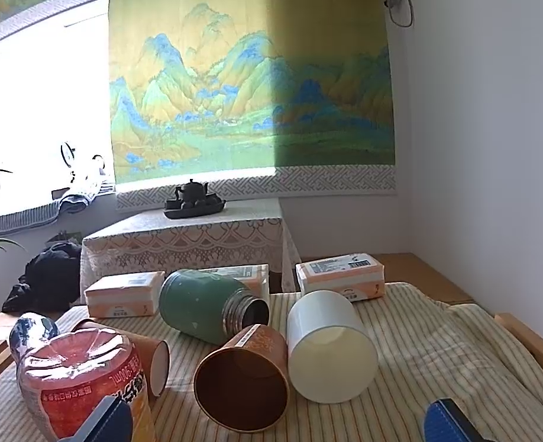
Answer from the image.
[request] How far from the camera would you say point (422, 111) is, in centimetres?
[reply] ~164.9cm.
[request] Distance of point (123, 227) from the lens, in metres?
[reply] ~1.341m.
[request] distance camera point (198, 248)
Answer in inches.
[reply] ~46.7in.
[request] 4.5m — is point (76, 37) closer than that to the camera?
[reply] Yes.
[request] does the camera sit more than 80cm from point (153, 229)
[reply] Yes.
